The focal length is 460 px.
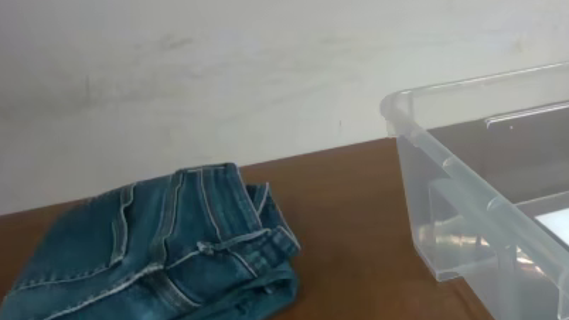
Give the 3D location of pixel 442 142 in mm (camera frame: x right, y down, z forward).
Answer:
(138, -16, 389)

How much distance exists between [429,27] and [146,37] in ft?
1.14

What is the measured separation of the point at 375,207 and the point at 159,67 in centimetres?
30.4

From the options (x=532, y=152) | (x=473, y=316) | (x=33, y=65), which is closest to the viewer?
(x=473, y=316)

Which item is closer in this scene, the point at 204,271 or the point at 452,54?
the point at 204,271

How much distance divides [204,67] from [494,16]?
38.5 centimetres

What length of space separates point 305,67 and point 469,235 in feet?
1.14

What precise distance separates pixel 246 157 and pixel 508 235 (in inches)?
18.52

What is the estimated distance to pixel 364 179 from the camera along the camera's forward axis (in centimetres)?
54.4

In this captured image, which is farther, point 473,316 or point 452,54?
point 452,54

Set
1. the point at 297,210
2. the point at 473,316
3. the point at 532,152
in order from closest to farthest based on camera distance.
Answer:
the point at 473,316 < the point at 532,152 < the point at 297,210

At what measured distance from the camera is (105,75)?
22.54 inches

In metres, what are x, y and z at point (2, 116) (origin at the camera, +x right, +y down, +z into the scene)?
(-0.317, -0.047, 0.578)

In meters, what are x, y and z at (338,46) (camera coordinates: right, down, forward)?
(0.071, -0.143, 0.590)

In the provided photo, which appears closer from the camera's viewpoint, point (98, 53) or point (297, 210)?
point (297, 210)

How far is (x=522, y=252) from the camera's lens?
0.18 m

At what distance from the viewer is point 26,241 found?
54.9 centimetres

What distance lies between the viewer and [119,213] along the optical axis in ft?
1.38

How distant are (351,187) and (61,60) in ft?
1.17

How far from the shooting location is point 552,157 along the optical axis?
40.7cm

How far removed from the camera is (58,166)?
23.95 inches

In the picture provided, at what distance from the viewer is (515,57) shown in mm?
623

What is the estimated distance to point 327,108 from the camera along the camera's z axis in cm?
61.9
